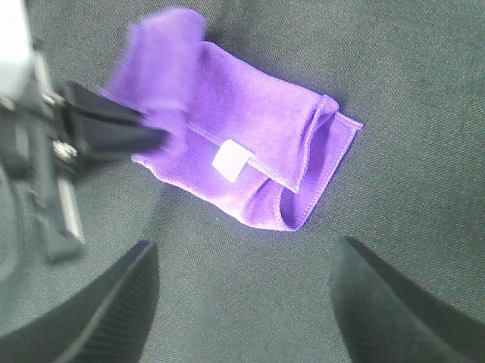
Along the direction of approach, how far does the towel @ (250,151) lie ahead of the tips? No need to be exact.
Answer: 18 centimeters.
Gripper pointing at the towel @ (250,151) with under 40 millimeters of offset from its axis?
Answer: Yes.
